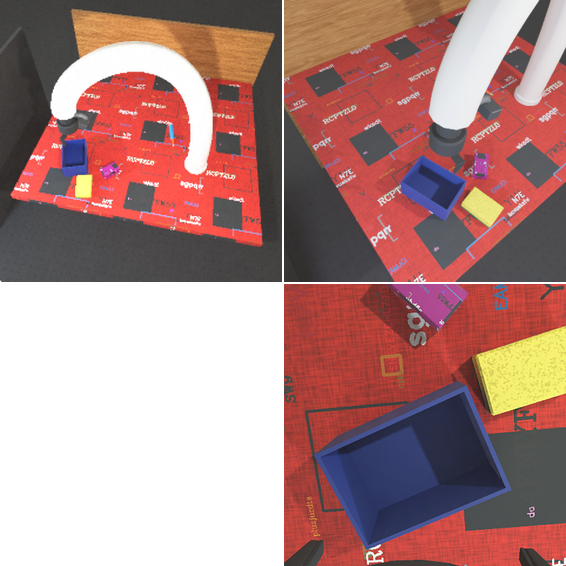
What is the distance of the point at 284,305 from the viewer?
26.5 cm

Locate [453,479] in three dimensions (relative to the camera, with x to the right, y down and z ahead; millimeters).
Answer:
(29, 56, 294)

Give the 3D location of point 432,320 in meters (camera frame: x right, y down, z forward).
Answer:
(0.006, -0.088, 0.239)

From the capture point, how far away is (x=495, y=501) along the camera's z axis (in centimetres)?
30.7

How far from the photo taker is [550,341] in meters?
0.244

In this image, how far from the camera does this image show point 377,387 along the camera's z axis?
0.923 ft

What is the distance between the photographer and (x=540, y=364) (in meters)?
0.248

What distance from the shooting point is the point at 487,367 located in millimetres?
248

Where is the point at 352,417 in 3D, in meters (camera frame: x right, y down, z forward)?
(-0.074, -0.008, 0.288)

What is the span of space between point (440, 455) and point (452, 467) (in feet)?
0.060

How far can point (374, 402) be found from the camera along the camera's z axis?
284 millimetres

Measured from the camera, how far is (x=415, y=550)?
31.9cm

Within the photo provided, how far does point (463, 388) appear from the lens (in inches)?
8.60
